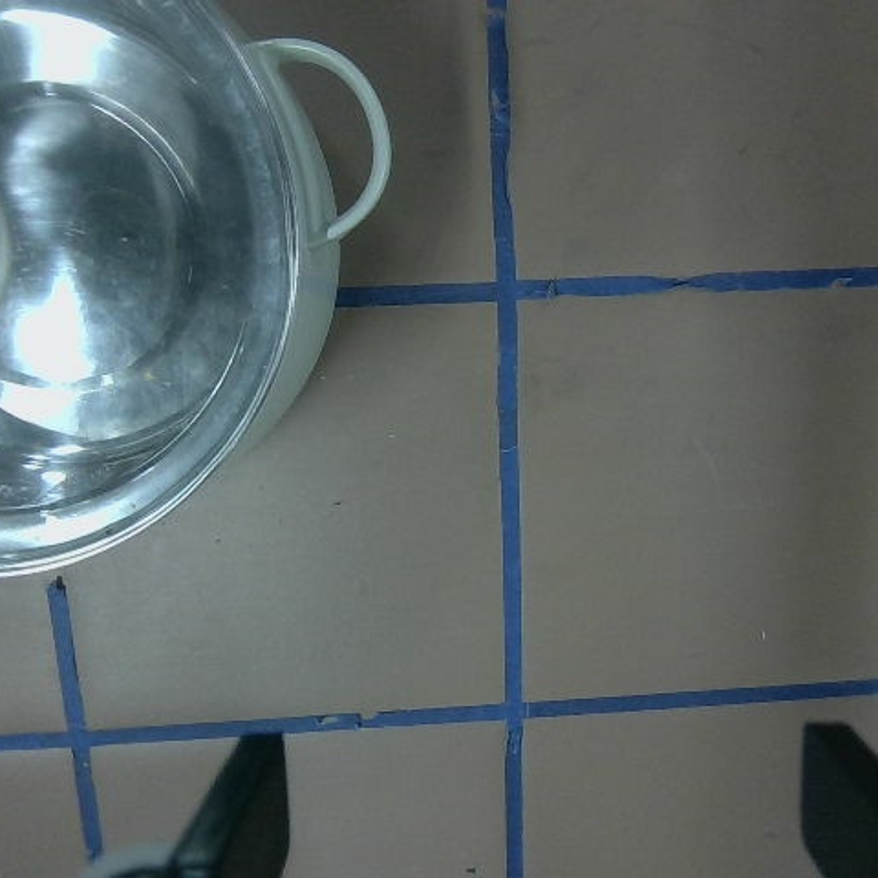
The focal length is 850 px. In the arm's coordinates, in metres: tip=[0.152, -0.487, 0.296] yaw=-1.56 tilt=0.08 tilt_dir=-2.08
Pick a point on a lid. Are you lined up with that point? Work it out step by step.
Lid: pixel (92, 209)
Going straight down, the gripper lands at: (462, 465)
Offset right in the picture ≈ -0.163 m
Offset up in the picture ≈ 0.130 m
Picture right, in the arm's axes = (cos(yaw), sin(yaw)) = (cos(-1.56), sin(-1.56)) = (0.011, -1.000)
Picture up, in the arm's axes = (-sin(yaw), cos(yaw)) = (1.000, 0.011)
Move = offset right × picture right + offset up × picture up = -0.163 × (0.011, -1.000) + 0.130 × (1.000, 0.011) = (0.128, 0.164) m
Goal = tip + move = (0.152, -0.487) + (0.128, 0.164) = (0.280, -0.323) m
Length of the move = √(0.128² + 0.164²) = 0.208 m
Lined up (within 0.02 m)? 0.208 ≥ 0.02, so no
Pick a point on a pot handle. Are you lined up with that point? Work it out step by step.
Pot handle: pixel (282, 50)
Going straight down, the gripper lands at: (462, 465)
Offset right in the picture ≈ -0.066 m
Offset up in the picture ≈ 0.176 m
Picture right, in the arm's axes = (cos(yaw), sin(yaw)) = (cos(-1.56), sin(-1.56)) = (0.011, -1.000)
Picture up, in the arm's axes = (-sin(yaw), cos(yaw)) = (1.000, 0.011)
Move = offset right × picture right + offset up × picture up = -0.066 × (0.011, -1.000) + 0.176 × (1.000, 0.011) = (0.175, 0.068) m
Goal = tip + move = (0.152, -0.487) + (0.175, 0.068) = (0.327, -0.419) m
Length of the move = √(0.175² + 0.068²) = 0.188 m
Lined up (within 0.02 m)? 0.188 ≥ 0.02, so no
